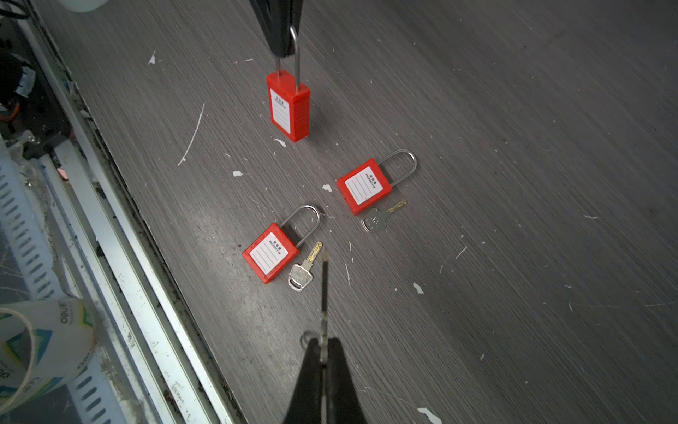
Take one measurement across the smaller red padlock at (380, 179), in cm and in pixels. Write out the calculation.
Actual size ≈ 3.8 cm
Opposite edges: (368, 160), (389, 193)
Size in the image = √((389 − 368)² + (193 − 160)²) = 39 px
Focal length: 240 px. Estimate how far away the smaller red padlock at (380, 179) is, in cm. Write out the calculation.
Depth = focal length × actual size ÷ size in the image = 240 × 3.8 ÷ 39 = 23.4 cm
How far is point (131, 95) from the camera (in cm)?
30.3
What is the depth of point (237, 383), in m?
0.24
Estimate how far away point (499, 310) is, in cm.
23.4
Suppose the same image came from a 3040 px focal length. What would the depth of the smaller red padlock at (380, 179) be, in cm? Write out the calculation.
Depth = focal length × actual size ÷ size in the image = 3040 × 3.8 ÷ 39 = 296.2 cm
